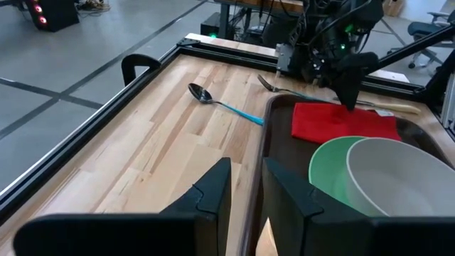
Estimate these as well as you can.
The left/right gap between the gripper fingers and the green plate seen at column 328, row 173 measures 0.16m to the right.
The sideways correction needed to align the end effector with the white bowl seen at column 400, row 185 is 0.28m to the right.
